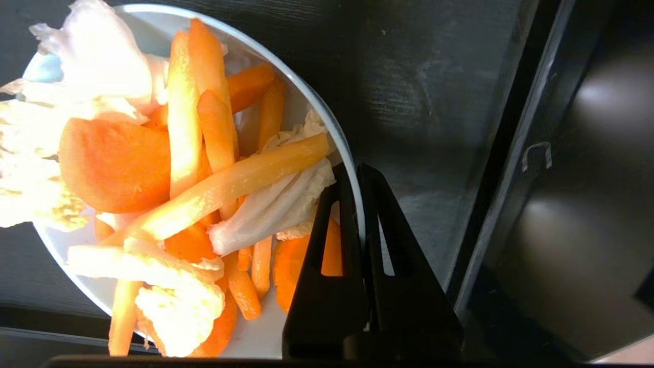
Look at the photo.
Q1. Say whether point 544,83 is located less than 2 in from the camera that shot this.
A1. no

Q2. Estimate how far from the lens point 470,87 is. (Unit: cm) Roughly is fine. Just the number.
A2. 14

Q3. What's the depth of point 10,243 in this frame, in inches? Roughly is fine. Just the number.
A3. 7

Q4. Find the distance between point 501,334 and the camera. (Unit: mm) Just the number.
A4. 183

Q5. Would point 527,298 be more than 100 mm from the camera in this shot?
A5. yes

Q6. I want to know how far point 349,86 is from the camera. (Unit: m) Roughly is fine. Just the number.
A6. 0.14

